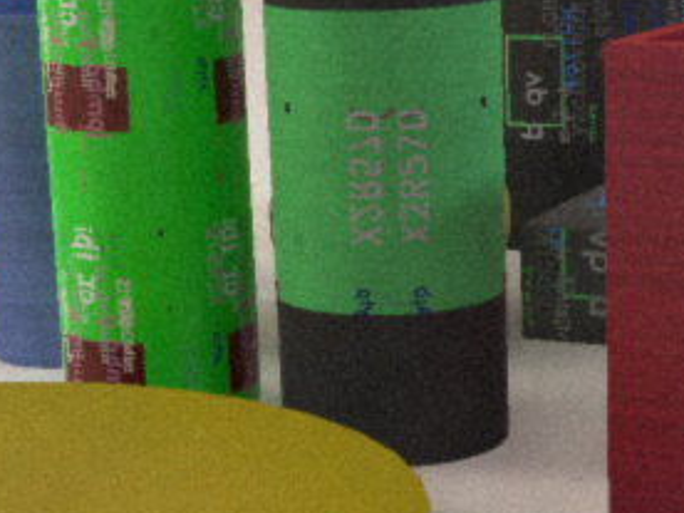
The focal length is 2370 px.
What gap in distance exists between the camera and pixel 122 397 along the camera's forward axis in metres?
0.59

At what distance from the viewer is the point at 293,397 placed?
2.007 ft

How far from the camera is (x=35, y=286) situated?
0.70 m

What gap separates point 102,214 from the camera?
62.0cm

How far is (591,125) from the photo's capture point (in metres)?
0.84
